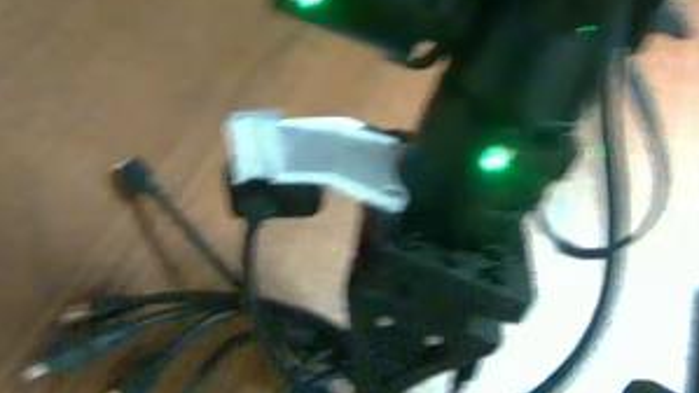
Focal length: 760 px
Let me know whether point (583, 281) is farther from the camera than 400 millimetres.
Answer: Yes.
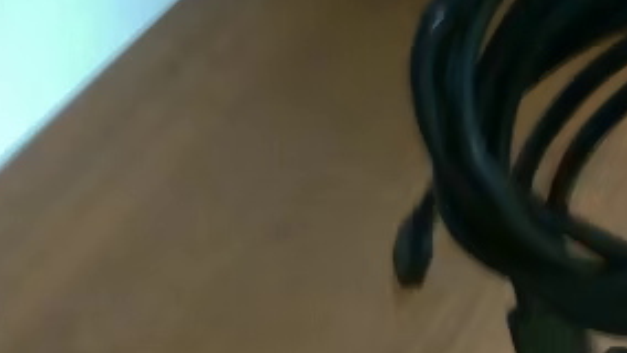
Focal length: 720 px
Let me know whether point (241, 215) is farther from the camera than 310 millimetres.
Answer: Yes.
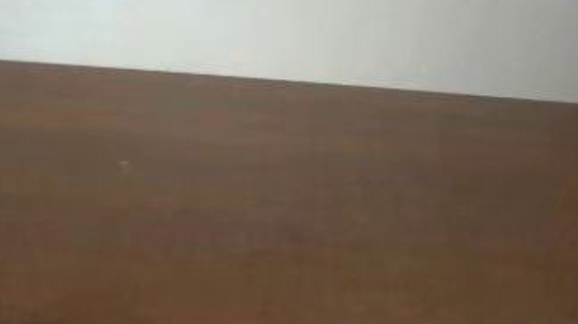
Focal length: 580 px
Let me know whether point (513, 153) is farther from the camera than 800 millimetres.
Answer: No.
